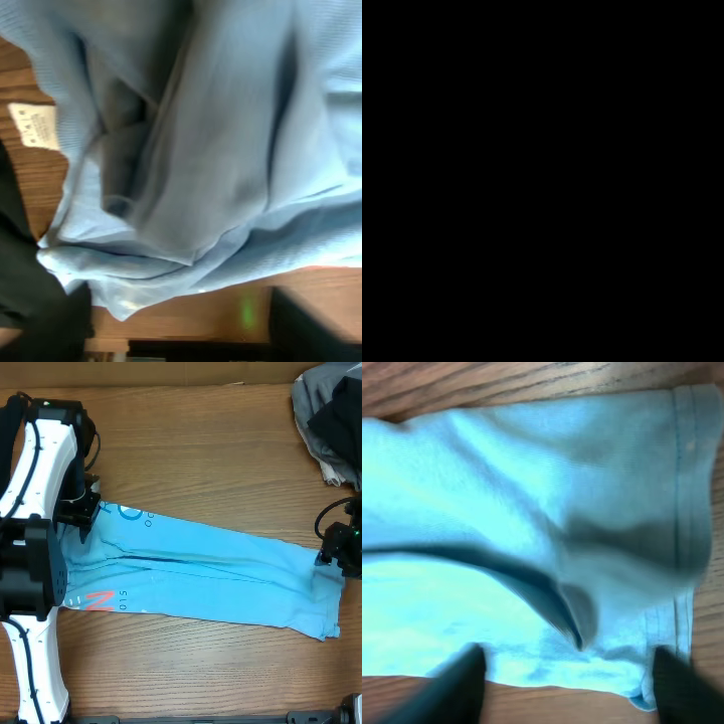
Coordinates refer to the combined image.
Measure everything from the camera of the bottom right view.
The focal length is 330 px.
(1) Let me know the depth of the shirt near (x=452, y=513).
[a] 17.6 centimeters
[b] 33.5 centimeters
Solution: a
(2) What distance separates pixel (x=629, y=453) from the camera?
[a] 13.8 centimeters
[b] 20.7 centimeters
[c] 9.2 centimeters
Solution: a
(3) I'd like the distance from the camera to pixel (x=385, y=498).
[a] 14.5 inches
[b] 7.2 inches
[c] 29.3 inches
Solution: b
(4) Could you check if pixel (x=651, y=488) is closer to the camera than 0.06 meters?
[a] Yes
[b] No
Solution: b
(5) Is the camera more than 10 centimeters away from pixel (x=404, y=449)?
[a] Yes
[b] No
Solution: a
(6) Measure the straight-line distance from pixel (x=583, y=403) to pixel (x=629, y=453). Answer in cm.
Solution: 2.8 centimeters
